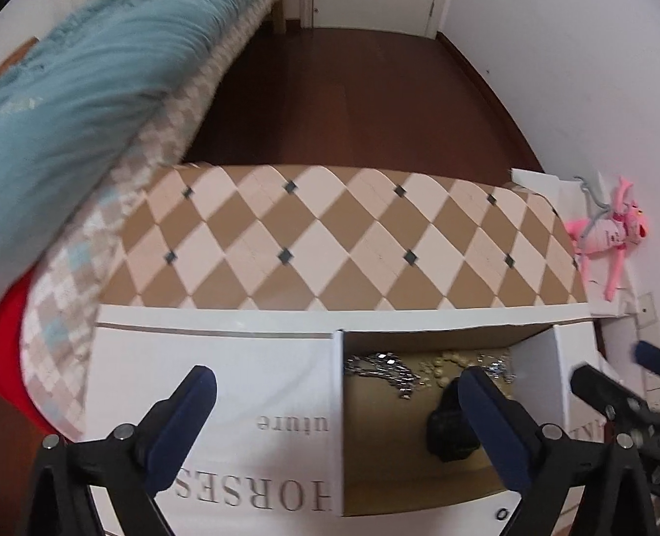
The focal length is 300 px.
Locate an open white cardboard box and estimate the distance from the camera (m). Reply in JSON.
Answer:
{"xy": [268, 381], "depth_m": 0.232}

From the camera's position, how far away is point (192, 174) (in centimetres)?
32.5

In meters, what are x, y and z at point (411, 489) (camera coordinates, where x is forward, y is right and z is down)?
(0.175, 0.061, 0.166)

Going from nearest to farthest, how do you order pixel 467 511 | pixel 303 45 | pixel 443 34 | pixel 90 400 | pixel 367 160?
pixel 467 511
pixel 90 400
pixel 367 160
pixel 303 45
pixel 443 34

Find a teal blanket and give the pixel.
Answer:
(64,96)

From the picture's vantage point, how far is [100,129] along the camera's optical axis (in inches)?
9.75

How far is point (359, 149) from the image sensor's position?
3.244ft

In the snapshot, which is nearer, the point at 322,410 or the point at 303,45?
the point at 322,410

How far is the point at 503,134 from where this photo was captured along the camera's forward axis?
3.669 ft

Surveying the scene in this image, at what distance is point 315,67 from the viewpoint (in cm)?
125.5

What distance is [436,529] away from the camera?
0.173 m

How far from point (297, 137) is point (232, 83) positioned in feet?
1.837

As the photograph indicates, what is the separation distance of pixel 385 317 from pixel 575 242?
2.290 ft

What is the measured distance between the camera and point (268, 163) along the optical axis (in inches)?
37.10

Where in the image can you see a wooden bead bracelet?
(436, 370)

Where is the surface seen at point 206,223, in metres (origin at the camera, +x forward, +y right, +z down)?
(0.296, -0.130, -0.048)

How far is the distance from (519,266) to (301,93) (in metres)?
1.181

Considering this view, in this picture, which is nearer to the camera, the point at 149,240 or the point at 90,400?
the point at 90,400

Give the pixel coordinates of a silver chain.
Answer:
(383, 370)

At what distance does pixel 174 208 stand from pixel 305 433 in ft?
0.883

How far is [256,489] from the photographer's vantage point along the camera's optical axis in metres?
0.190
